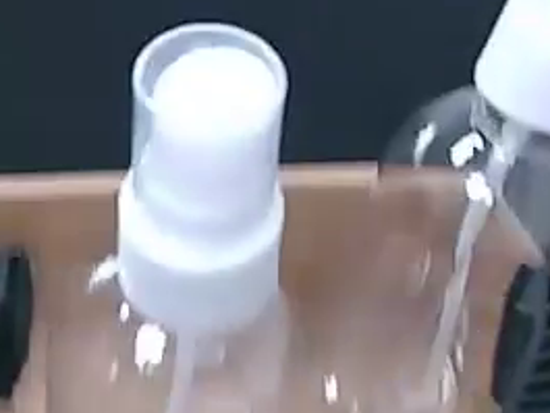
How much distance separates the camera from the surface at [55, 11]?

31.2 centimetres.

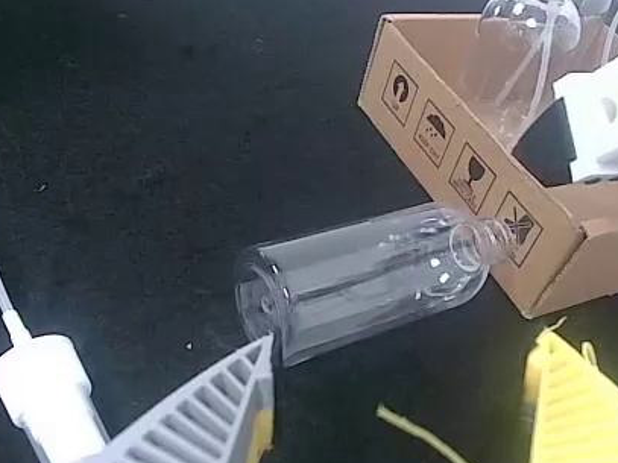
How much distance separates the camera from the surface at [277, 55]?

39.5 centimetres.

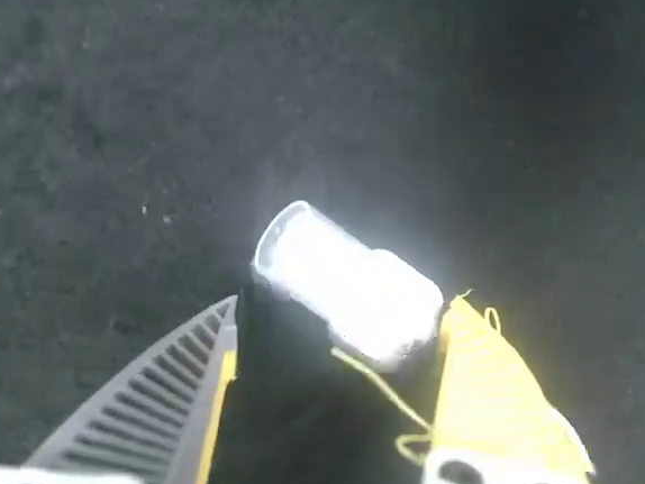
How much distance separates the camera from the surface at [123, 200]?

12.4 centimetres.

